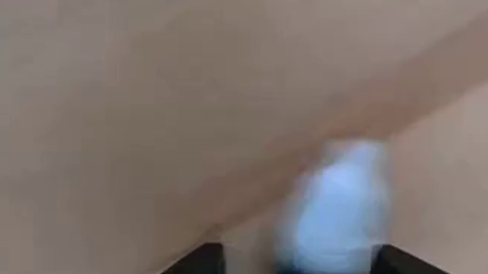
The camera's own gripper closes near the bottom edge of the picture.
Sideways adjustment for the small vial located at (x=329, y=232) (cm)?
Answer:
right by 0.6
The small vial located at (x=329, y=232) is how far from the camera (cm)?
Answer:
10.7
